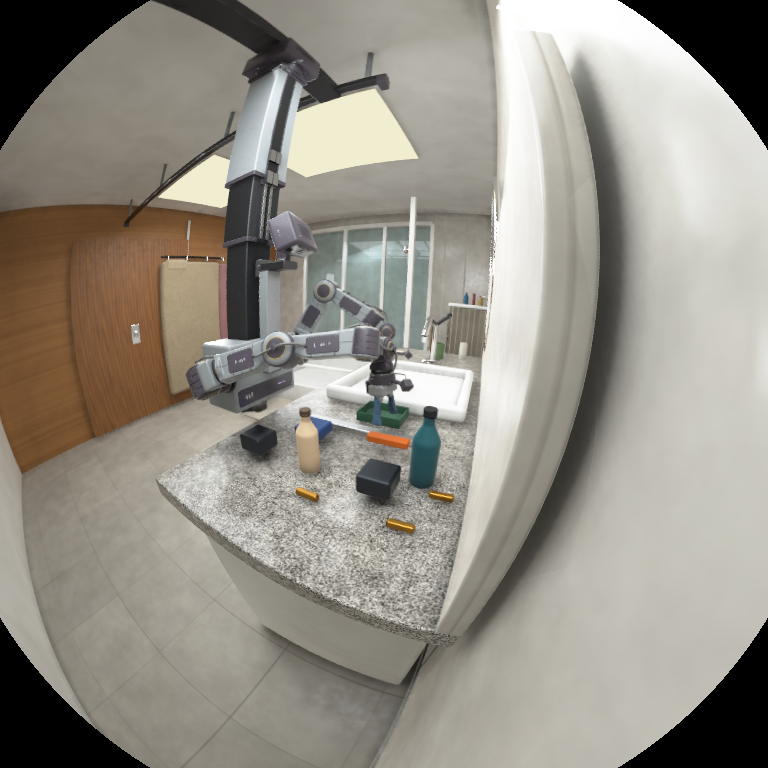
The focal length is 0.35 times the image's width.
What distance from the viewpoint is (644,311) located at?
3.71 inches

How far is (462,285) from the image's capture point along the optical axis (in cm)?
357.0

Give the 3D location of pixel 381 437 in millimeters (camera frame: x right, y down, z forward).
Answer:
(-7, 146, 728)

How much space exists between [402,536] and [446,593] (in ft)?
0.501

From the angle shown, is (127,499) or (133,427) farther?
(133,427)

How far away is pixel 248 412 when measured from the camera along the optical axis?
2928 mm

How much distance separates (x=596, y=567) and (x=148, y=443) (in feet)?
10.693

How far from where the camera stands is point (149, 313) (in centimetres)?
238.8

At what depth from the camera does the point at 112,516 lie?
106.8 cm

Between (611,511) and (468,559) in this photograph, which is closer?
(611,511)

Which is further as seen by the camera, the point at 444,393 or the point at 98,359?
the point at 98,359

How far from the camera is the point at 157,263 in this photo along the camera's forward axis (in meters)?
2.308

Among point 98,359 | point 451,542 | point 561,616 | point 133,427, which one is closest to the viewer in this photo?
point 561,616

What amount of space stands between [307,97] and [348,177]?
1.714 metres

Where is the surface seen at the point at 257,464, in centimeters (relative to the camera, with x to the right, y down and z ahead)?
(-34.2, 21.8, 65.7)

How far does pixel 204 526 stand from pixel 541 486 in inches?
24.19

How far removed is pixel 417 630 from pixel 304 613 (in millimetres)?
427

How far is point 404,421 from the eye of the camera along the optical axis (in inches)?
38.13

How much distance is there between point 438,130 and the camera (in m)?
1.346

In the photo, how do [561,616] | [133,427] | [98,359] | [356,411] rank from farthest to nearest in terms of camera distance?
[133,427] → [98,359] → [356,411] → [561,616]

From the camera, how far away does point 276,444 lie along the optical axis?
707mm

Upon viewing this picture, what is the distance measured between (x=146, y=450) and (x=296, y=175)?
3.207 m

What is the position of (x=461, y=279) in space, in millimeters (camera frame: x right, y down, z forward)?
(1101, -1484, 3549)
